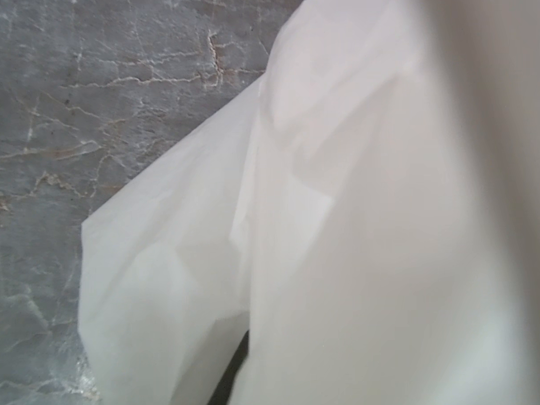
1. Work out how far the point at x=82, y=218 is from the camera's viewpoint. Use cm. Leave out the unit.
11.5
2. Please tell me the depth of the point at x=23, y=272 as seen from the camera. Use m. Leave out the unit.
0.113
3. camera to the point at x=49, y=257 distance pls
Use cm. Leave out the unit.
11.4
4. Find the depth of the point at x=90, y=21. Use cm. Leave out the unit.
11.5
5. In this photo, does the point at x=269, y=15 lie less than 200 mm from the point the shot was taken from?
yes
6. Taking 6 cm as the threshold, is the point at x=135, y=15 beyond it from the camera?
yes
